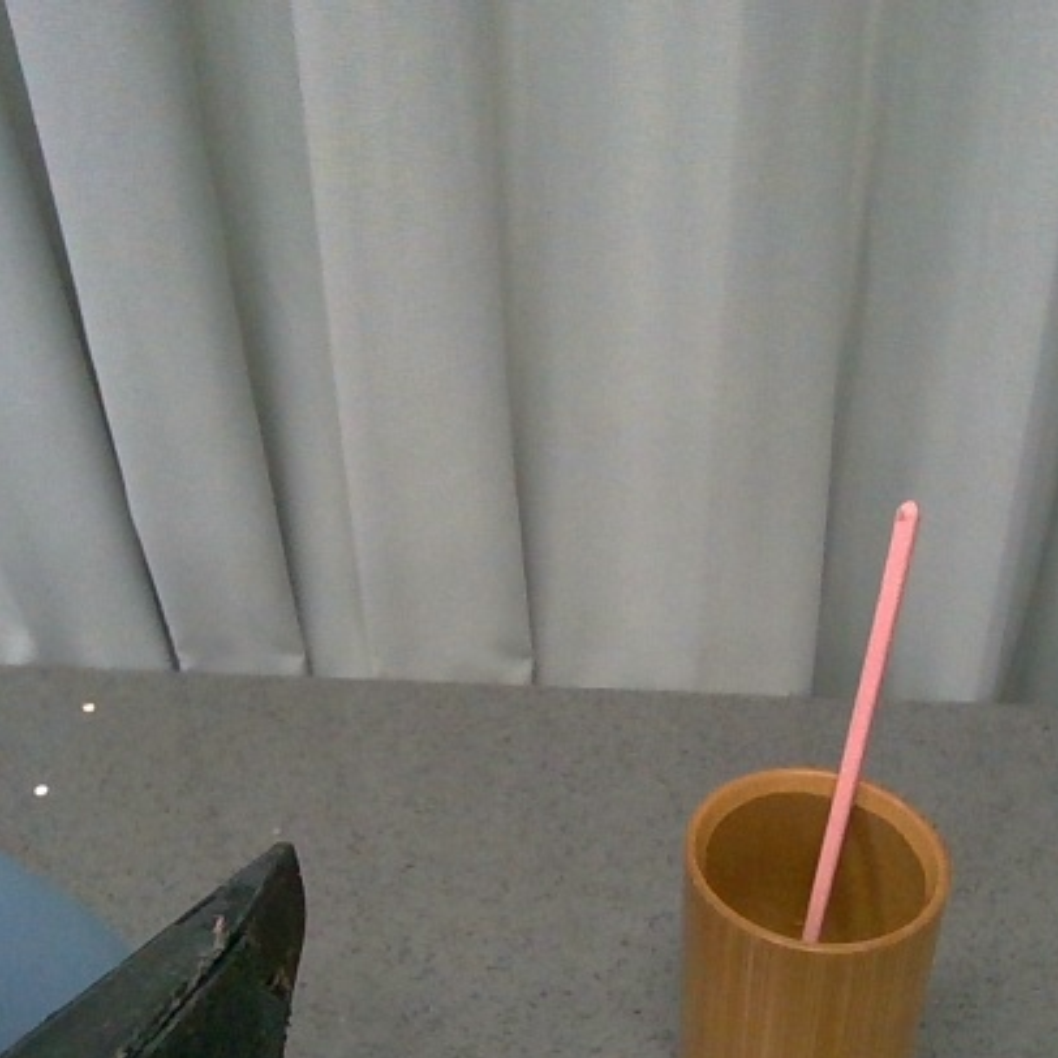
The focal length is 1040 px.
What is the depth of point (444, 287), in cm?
51.0
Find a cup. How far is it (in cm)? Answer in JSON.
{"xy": [798, 1030], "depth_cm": 31.1}
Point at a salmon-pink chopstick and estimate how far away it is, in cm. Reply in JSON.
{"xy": [902, 532], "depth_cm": 33.7}
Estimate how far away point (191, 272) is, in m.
0.516
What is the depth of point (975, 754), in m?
0.578
